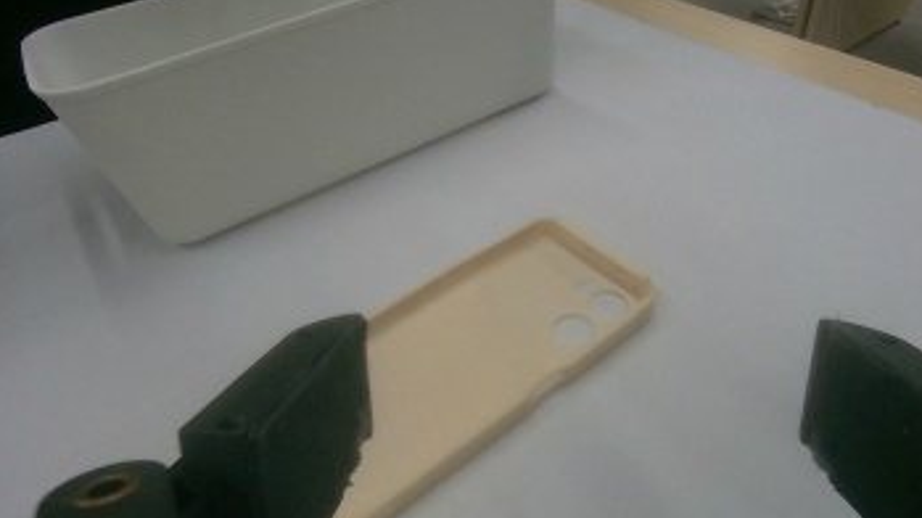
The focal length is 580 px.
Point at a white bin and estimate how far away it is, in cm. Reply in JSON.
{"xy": [231, 96], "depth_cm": 27.1}
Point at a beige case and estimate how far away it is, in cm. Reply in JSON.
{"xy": [516, 321], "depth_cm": 25.5}
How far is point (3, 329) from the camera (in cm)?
27.9
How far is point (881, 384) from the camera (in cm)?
8.0
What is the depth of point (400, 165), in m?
0.34
